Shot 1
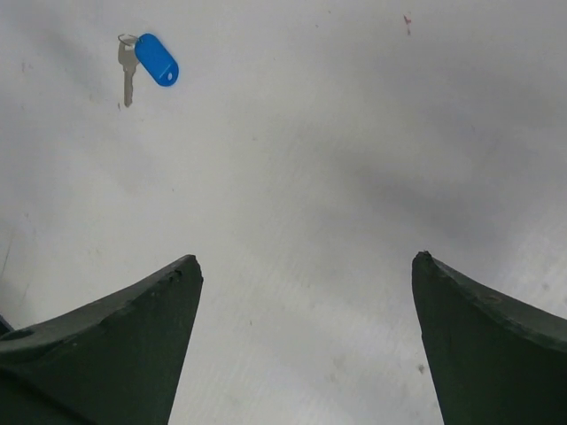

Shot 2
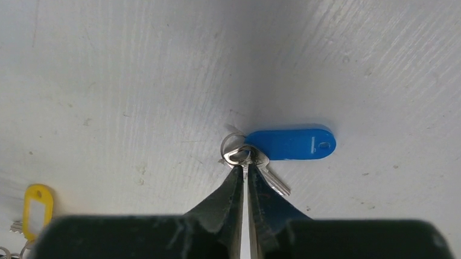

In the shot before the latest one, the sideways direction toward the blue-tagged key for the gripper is left.
